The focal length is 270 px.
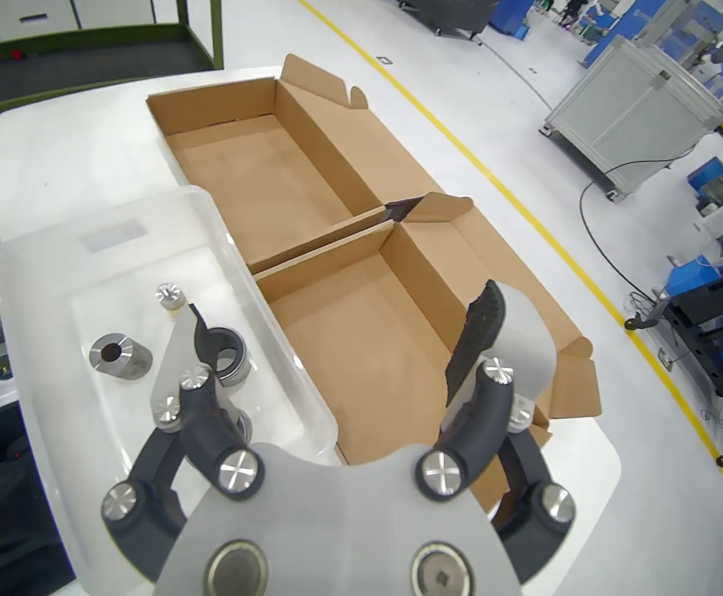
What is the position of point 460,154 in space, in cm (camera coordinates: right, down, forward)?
(69.9, -86.1, 172.8)

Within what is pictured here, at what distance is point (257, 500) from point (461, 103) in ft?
8.806

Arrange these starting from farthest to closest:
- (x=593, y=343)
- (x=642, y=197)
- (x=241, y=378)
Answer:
(x=642, y=197) → (x=593, y=343) → (x=241, y=378)

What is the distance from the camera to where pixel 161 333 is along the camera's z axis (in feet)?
1.013

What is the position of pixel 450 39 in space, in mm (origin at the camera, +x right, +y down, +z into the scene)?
(1074, -2716, 2801)

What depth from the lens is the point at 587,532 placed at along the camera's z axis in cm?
32.6

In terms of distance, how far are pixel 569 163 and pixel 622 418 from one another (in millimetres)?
2043

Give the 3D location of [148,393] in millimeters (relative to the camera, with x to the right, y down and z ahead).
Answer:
(-219, 114, 282)

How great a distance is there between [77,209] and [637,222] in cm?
334.6

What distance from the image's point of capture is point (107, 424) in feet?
0.852

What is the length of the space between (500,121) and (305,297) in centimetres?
259.4

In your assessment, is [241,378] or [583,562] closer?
[241,378]

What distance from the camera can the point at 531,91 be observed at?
109.05 inches

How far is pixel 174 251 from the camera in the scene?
1.144 ft

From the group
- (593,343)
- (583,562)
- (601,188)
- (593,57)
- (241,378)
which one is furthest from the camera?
(593,57)

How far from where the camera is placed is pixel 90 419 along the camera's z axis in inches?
10.11

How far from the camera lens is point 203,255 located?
35.8 centimetres

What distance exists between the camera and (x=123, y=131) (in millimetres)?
417

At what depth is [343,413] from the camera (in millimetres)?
319

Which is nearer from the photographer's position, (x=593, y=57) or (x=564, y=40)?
(x=593, y=57)

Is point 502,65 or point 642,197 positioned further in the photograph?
point 502,65

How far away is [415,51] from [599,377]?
9.343 feet

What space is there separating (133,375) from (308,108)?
46.0 cm
